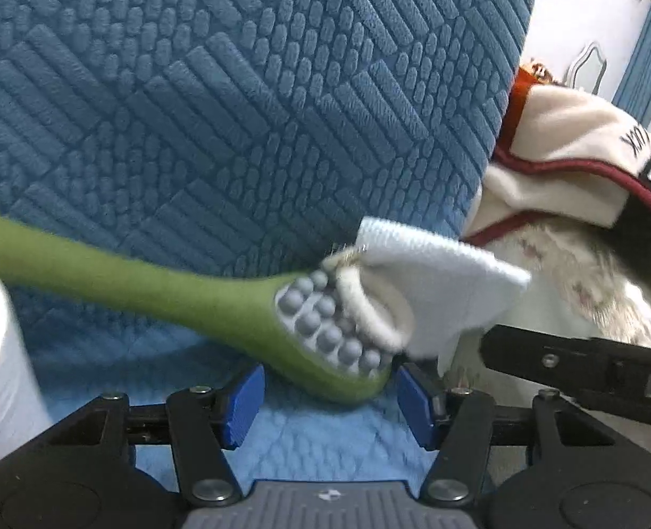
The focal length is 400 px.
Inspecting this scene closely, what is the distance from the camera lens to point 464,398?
0.326 ft

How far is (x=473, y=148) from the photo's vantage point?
0.798 ft

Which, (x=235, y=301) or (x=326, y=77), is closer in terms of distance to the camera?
(x=326, y=77)

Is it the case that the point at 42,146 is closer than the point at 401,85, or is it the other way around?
the point at 42,146

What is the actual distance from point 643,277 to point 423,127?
17.4 centimetres

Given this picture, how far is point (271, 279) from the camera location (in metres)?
0.249

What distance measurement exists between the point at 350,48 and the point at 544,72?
2282mm

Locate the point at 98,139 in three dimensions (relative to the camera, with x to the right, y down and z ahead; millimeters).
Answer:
(-113, -64, 170)

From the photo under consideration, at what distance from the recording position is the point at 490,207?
27.6 centimetres

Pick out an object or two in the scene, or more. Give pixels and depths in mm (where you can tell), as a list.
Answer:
- blue quilted chair seat (343, 450): 234 mm
- folded white cloth (439, 279): 243 mm
- white fuzzy hair ring (369, 311)
- green long-handled brush (130, 285): 185 mm

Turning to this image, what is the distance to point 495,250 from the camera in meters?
0.273

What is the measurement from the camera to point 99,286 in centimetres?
17.4

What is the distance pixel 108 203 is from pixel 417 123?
0.604 ft

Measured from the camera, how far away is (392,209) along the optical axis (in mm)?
266

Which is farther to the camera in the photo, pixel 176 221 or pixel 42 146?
pixel 176 221

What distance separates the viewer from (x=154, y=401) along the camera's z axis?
0.223 meters

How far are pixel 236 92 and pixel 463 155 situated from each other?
14.9 cm

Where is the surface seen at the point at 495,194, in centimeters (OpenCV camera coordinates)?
(12.4, -5.2, 27.1)
